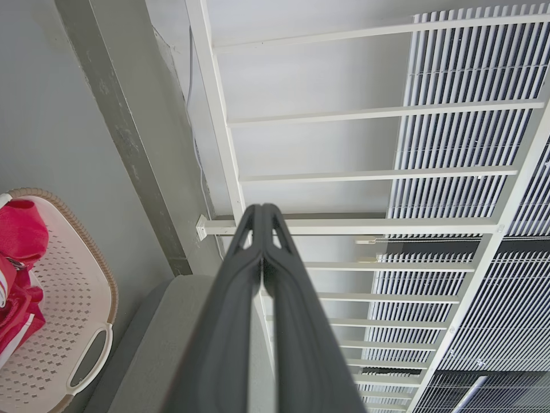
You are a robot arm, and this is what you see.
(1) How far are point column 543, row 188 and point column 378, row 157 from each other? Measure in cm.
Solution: Approx. 51.8cm
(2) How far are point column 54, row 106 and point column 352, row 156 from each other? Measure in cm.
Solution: Approx. 92.4cm
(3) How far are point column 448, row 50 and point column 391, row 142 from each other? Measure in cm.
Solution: Approx. 37.5cm
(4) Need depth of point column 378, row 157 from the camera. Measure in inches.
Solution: Approx. 41.9in
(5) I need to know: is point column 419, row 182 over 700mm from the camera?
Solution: Yes
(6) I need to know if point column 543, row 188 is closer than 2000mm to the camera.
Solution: Yes
